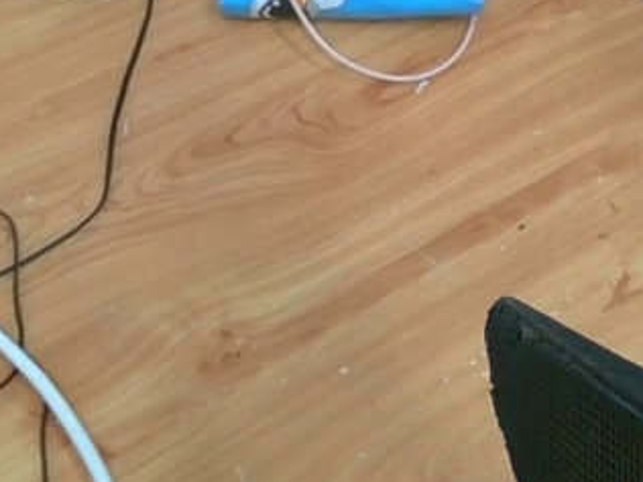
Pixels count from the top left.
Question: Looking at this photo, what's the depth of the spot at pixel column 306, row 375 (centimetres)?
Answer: 42.0

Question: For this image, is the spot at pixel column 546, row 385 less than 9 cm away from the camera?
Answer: no

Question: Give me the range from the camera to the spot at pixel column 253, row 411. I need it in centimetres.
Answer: 41.0

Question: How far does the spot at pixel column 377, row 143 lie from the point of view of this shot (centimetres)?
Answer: 47.8

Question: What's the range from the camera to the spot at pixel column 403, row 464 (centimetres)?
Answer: 40.6

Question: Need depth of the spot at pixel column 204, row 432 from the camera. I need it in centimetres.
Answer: 40.4

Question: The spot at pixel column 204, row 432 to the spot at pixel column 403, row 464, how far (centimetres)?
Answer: 9.1

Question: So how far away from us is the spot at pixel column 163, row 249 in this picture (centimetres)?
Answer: 44.2

